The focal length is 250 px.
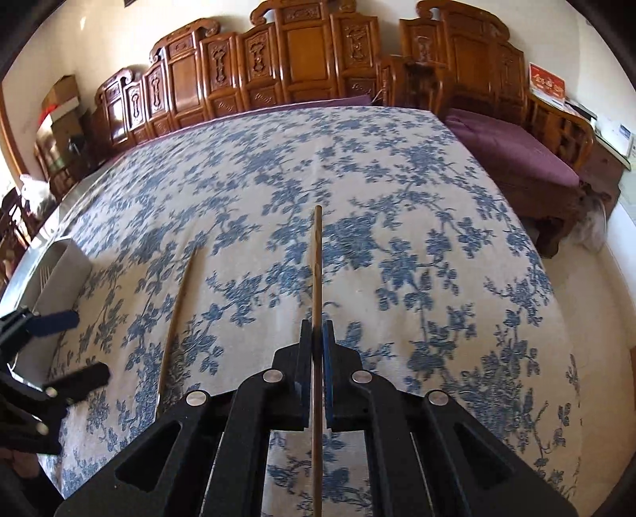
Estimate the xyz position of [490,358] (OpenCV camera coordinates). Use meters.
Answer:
(0.117, 0.060, 0.126)

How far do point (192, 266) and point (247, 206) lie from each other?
9.2cm

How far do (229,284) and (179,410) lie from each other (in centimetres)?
13.9

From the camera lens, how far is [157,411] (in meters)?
0.125

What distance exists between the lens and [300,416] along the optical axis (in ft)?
0.220

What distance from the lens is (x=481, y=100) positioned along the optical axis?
2.548 feet

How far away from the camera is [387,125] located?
383 mm

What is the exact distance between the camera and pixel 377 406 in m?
0.065

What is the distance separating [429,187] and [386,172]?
5.6 centimetres

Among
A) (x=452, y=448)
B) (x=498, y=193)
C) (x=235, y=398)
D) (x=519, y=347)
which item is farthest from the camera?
(x=498, y=193)

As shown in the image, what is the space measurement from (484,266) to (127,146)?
2.020 metres

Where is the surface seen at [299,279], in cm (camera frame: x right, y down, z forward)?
(-1.3, 0.9, 18.5)

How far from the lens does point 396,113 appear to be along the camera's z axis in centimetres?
44.2

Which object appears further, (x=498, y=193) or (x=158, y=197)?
(x=158, y=197)

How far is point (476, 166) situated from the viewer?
277 mm

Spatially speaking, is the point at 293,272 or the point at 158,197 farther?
the point at 158,197

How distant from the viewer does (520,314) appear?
13.9cm
